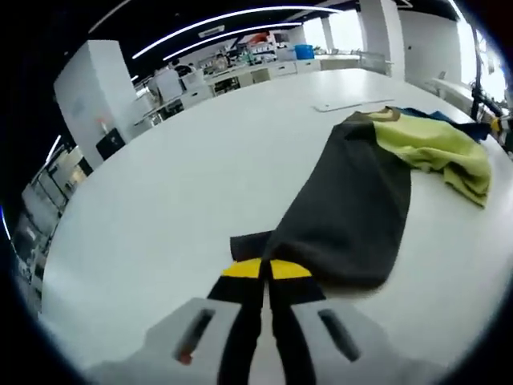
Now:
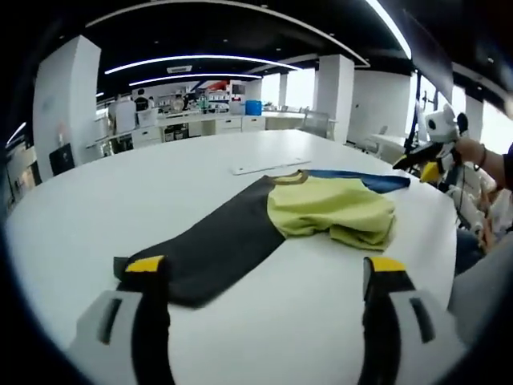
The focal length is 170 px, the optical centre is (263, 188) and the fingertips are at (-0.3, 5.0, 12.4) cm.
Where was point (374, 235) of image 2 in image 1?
[480, 182]
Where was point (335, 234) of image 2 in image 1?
[449, 177]
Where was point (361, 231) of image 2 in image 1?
[470, 175]
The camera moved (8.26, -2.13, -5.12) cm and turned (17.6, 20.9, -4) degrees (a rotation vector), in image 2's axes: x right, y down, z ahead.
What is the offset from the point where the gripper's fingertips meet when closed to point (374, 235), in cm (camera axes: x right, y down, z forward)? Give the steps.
In image 1: (480, 182)
Lens distortion: too large to triangulate
Estimated depth: about 23.7 cm
Right of the camera: about 19.0 cm
Down from the camera: about 8.1 cm
From the fingertips = (right, down, depth) - fingertips = (19.0, 8.1, 23.7) - (-0.3, 5.0, 12.4) = (19.3, 3.1, 11.3) cm
Between the fingers? no
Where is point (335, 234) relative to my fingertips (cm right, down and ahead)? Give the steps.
In image 1: (449, 177)
Lens distortion: too large to triangulate
Estimated depth: about 25.4 cm
Right of the camera: about 11.9 cm
Down from the camera: about 7.6 cm
From the fingertips = (right, down, depth) - fingertips = (11.9, 7.6, 25.4) - (-0.3, 5.0, 12.4) = (12.2, 2.6, 13.0) cm
Between the fingers? no
